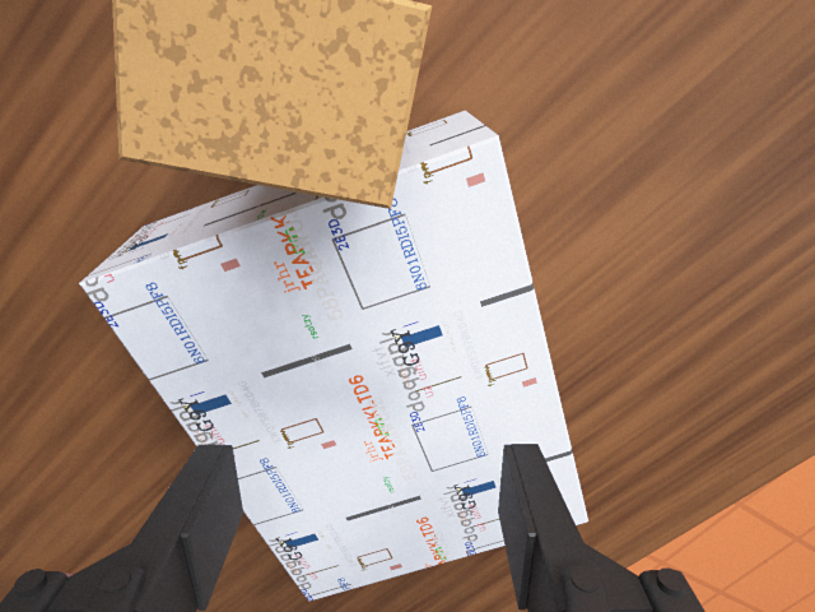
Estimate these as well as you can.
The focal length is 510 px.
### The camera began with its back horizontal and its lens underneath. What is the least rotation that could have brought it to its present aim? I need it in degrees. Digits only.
28

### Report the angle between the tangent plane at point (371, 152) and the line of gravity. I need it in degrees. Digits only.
90

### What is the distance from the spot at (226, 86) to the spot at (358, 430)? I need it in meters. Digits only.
0.12

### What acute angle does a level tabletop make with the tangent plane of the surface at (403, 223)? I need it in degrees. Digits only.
0

